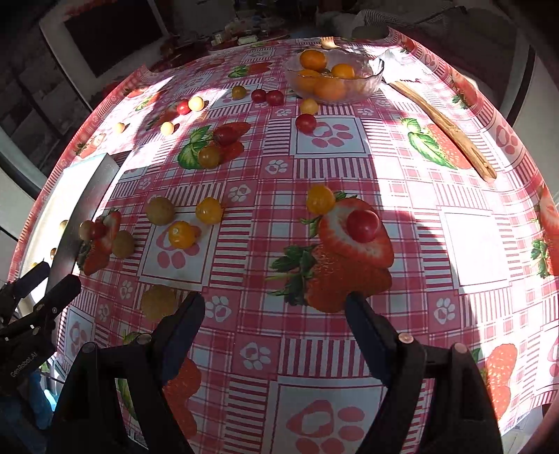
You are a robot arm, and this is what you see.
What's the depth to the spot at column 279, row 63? The camera is 310 millimeters from the spot at column 279, row 63.
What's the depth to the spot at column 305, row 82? The camera is 182 millimeters from the spot at column 305, row 82.
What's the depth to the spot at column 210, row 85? The camera is 311 millimeters from the spot at column 210, row 85.
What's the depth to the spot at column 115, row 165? The camera is 238 millimeters from the spot at column 115, row 165.
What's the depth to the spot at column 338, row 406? The camera is 94 millimeters from the spot at column 338, row 406.
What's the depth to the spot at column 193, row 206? The camera is 179 millimeters from the spot at column 193, row 206.
